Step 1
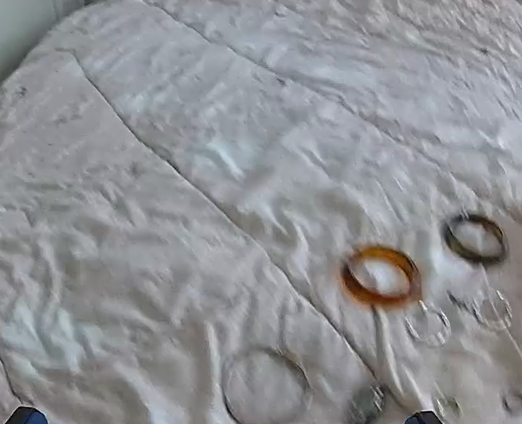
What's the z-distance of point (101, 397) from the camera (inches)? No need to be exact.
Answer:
13
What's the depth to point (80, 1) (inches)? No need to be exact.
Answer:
69
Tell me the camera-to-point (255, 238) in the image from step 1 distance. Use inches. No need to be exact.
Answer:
19
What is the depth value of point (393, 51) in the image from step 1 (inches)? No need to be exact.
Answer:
37
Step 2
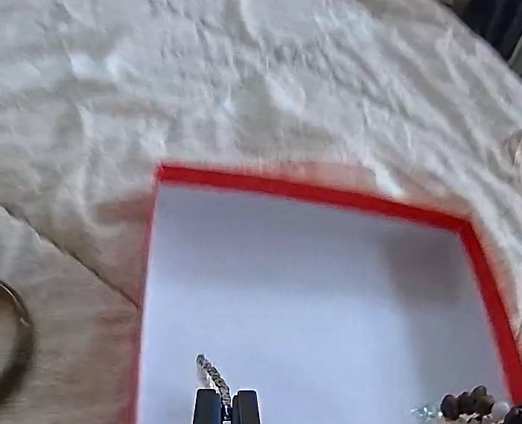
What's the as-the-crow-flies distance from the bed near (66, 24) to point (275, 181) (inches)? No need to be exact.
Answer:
12
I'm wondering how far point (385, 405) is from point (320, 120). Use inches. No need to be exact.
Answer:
9
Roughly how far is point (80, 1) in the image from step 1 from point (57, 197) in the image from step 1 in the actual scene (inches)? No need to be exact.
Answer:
64
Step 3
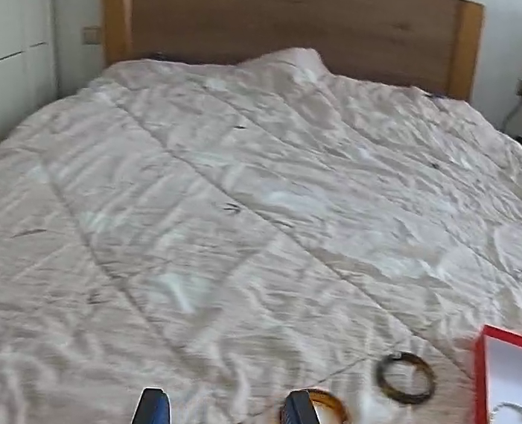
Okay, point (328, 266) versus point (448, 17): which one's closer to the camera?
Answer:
point (328, 266)
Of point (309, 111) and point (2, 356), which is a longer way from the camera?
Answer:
point (309, 111)
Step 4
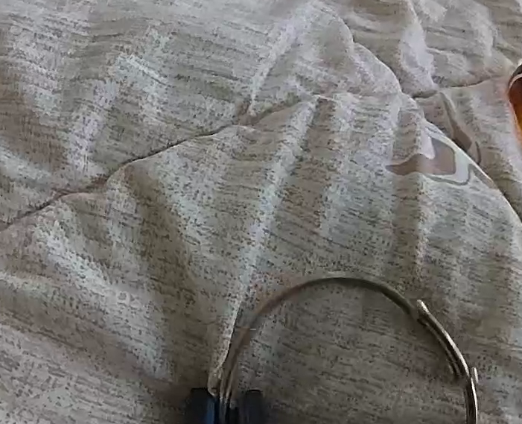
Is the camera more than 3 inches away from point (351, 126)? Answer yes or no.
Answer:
yes
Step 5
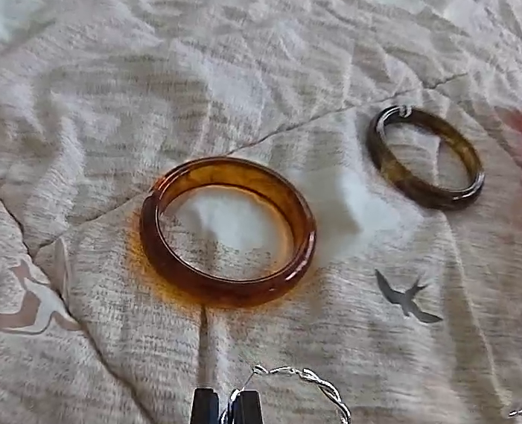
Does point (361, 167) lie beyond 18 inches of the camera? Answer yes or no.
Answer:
no
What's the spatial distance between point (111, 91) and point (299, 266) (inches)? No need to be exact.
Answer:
6
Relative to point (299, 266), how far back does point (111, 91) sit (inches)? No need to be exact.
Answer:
2
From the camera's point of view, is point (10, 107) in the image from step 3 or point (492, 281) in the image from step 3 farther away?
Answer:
point (10, 107) in the image from step 3
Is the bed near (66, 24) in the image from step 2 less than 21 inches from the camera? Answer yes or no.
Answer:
yes
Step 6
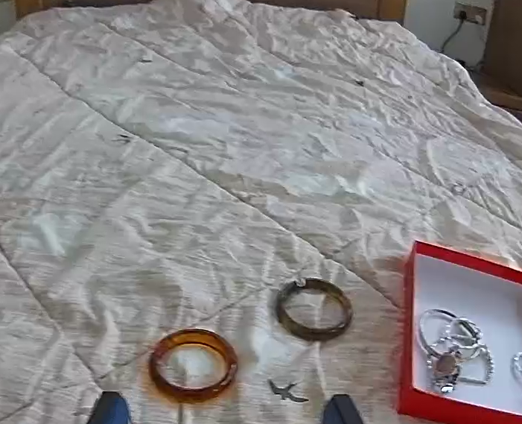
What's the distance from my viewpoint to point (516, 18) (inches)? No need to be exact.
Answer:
63
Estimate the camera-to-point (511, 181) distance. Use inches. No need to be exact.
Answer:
29
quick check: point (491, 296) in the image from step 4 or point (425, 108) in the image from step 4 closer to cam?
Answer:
point (491, 296) in the image from step 4
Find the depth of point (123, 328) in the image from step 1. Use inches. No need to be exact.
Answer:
15
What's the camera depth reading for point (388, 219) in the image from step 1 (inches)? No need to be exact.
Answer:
19
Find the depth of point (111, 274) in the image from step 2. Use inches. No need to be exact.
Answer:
9
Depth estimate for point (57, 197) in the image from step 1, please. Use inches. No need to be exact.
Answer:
21
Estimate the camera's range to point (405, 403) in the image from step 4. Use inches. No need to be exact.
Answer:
4
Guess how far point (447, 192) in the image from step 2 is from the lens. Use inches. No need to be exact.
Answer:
13
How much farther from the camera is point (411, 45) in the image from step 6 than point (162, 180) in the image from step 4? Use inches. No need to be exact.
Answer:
48
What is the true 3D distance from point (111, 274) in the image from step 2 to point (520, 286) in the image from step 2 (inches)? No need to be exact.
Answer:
11
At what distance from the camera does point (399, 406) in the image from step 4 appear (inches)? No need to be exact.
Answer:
4
